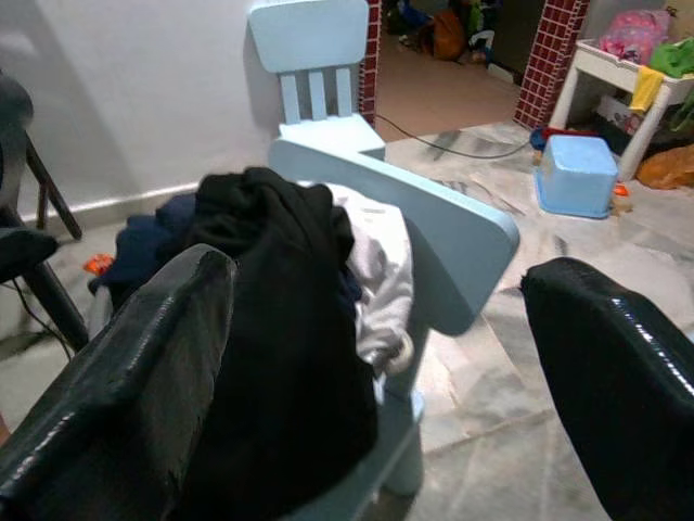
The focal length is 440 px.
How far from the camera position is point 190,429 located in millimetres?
74

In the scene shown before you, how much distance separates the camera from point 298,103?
1461mm

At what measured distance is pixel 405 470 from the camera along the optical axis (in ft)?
2.70

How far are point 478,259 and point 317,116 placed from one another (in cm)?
111.7

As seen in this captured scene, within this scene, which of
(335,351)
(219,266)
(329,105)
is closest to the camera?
(219,266)

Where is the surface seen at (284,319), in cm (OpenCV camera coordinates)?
(-4.3, 4.6, 31.4)

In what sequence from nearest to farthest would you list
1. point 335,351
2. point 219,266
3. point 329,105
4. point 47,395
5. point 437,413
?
point 47,395
point 219,266
point 335,351
point 437,413
point 329,105

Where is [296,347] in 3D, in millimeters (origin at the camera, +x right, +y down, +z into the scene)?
(-34, 66, 312)

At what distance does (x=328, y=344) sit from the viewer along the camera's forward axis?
0.32m

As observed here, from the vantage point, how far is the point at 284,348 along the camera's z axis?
0.31 metres

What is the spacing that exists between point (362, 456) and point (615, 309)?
30.7 centimetres

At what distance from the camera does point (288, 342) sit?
0.31 meters

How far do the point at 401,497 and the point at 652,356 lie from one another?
936mm

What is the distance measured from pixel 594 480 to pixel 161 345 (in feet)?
0.26

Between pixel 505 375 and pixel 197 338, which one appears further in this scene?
pixel 505 375

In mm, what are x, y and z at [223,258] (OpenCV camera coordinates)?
(-26, 1, 95)

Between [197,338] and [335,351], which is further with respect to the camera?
[335,351]

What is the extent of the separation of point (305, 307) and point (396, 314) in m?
0.15

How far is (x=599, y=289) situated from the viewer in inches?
3.06

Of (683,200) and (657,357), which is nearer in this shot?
(657,357)

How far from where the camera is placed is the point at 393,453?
25.32 inches

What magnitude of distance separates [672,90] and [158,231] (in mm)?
1783

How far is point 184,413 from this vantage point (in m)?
0.07
